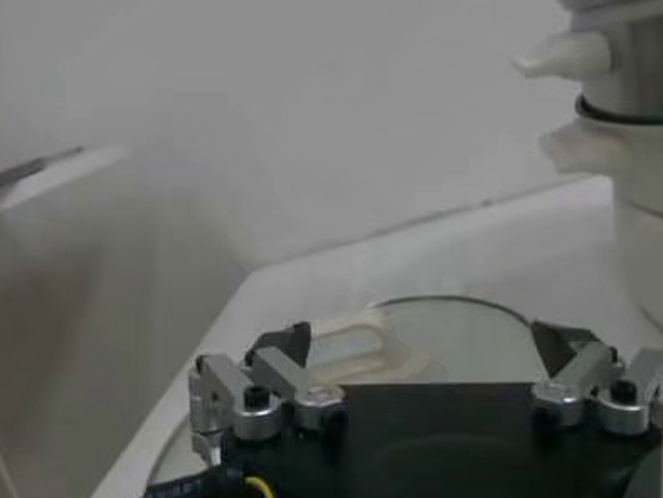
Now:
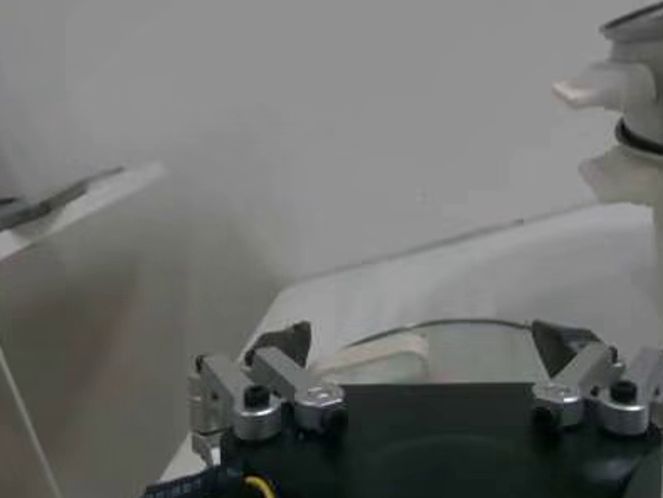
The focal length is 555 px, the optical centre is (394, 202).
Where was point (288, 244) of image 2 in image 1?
[256, 225]
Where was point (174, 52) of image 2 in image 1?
[135, 28]
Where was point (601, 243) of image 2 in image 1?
[567, 220]
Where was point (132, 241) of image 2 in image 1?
[94, 223]
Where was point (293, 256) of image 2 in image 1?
[261, 237]
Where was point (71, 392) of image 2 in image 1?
[34, 379]
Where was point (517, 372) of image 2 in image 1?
[479, 345]
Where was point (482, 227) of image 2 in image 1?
[450, 208]
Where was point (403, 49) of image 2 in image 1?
[370, 26]
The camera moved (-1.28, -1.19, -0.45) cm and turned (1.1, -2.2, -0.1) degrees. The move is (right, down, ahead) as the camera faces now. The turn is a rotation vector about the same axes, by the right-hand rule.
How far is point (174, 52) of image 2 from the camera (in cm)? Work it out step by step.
Same point in image 1: (135, 28)
Lens distortion: small
With the camera's turn undone = (135, 28) rotated by (-1.1, 2.2, 0.1) degrees = (162, 42)
Shift in x = 162 - 174 = -12 px
Pixels from centre = 162 - 394 = -232 px
Depth = (focal length * move right - pixels from centre * move ahead) / shift = (555 * (-1.28) - (-232) * (-0.45)) / (-12) = (-710.4 - 104.4) / (-12) = -814.8 / (-12) = 67.9 cm
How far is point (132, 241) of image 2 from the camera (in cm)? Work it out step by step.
Same point in image 1: (94, 223)
Lens distortion: small
With the camera's turn undone = (94, 223) rotated by (-1.1, 2.2, 0.1) degrees = (121, 233)
Shift in x = 121 - 132 = -11 px
Pixels from centre = 121 - 394 = -273 px
Depth = (focal length * move right - pixels from centre * move ahead) / shift = (555 * (-1.28) - (-273) * (-0.45)) / (-11) = (-710.4 - 122.85) / (-11) = -833.25 / (-11) = 75.8 cm
